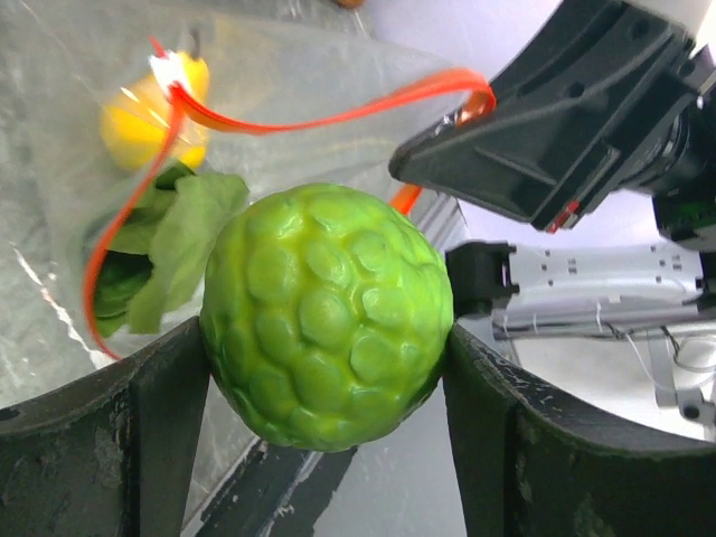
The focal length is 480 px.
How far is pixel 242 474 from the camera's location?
389mm

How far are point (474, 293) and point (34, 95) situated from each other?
434 mm

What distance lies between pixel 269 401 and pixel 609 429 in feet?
0.237

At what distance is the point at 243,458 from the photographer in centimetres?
39.3

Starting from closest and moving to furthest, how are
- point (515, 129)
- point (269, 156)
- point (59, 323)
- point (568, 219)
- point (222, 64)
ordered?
point (515, 129) → point (568, 219) → point (59, 323) → point (222, 64) → point (269, 156)

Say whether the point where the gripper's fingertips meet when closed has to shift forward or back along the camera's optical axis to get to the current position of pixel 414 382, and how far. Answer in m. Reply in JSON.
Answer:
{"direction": "back", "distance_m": 0.031}

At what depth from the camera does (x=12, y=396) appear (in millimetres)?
266

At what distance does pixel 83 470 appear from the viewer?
0.242 feet

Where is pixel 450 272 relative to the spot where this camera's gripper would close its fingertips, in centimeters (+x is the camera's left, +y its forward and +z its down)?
(-11.7, 41.8, -1.4)

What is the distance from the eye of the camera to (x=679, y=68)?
204mm

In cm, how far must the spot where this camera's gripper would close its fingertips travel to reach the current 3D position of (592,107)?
15.6

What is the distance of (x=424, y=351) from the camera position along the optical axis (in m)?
0.119

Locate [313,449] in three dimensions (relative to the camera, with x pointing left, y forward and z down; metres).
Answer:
(0.011, 0.121, 0.046)

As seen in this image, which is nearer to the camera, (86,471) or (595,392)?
(86,471)

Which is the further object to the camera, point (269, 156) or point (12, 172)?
point (269, 156)

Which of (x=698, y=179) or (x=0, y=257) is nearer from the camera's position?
(x=0, y=257)

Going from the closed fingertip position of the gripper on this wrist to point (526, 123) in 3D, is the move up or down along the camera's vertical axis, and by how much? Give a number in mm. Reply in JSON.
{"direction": "up", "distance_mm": 82}

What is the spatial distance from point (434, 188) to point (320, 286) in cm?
12.5

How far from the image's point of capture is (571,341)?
1.082 m

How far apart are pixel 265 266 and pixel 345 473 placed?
43.4cm

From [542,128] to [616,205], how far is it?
61.8 centimetres

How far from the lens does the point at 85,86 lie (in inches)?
13.02

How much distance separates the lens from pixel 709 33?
22.3 centimetres

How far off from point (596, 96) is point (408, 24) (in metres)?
0.617

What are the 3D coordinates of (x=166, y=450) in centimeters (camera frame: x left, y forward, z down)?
(4.3, 10.7, 4.1)

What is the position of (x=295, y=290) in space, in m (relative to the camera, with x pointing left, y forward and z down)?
(0.014, 0.109, 0.005)

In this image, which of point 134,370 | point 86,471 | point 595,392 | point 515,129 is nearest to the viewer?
point 86,471
